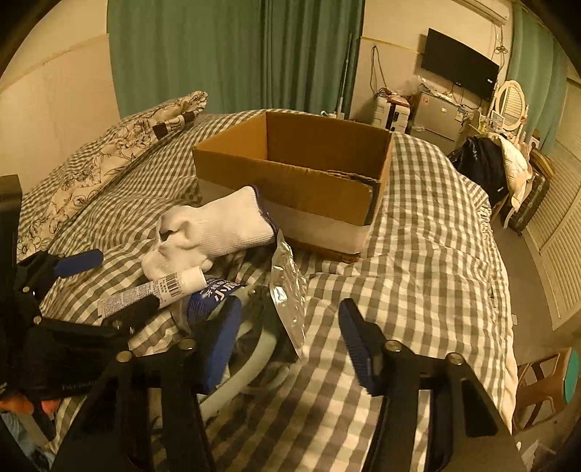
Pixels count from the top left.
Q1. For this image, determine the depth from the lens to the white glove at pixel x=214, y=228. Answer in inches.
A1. roughly 7.2in

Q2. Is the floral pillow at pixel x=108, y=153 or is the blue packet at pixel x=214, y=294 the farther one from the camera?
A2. the floral pillow

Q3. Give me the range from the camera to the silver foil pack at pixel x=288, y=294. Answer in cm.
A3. roughly 13.7cm

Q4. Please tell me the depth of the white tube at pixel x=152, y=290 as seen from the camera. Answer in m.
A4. roughly 0.152m

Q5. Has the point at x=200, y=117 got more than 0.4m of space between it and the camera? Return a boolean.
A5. true

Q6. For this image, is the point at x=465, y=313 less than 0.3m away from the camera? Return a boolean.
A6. true

